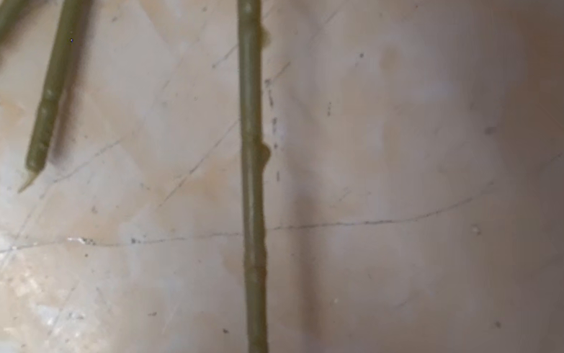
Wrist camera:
Distance of the spot at (14, 123) from the lens? Round it.

0.10 m

How far do you reckon the spot at (106, 209) is from the spot at (466, 104)? Round it.

0.08 m

Estimate how far the spot at (14, 123) lies from the spot at (140, 83) in the physical scene. Round it.

0.03 m

